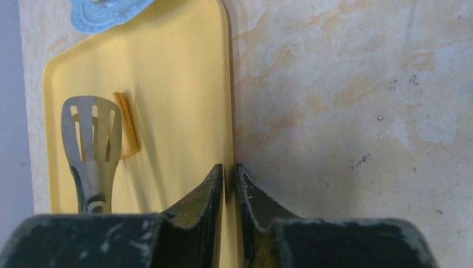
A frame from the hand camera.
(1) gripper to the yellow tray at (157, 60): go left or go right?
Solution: left
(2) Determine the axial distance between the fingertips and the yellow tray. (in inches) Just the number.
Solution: 3.4
